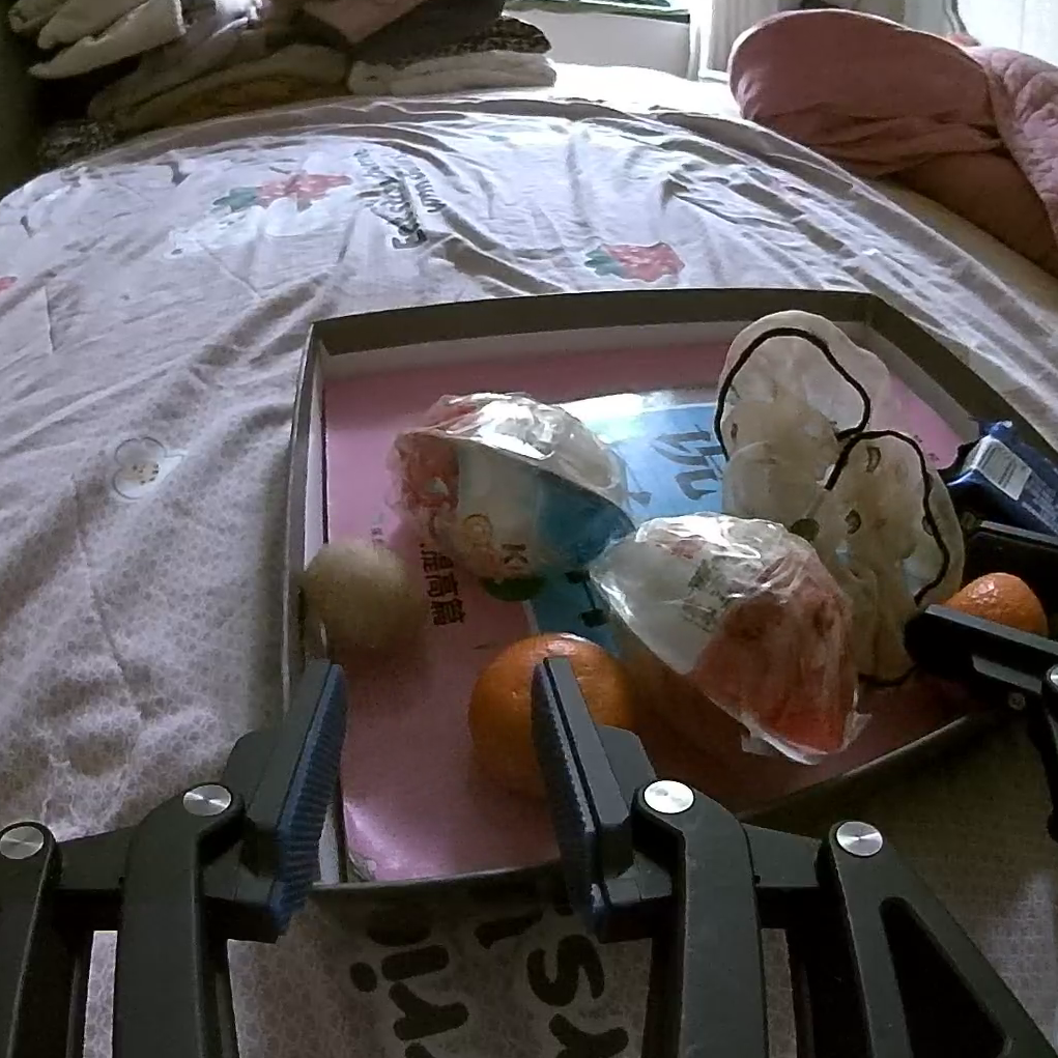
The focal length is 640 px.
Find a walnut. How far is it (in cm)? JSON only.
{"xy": [366, 599], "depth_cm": 16.3}
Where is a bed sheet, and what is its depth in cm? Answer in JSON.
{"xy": [41, 442], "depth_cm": 24.9}
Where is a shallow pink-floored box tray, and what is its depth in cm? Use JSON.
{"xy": [307, 442], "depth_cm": 21.5}
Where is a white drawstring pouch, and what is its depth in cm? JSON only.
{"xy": [818, 442], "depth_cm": 15.8}
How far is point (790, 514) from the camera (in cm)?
15.6
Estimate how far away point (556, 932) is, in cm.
12.0
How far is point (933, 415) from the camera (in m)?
0.244
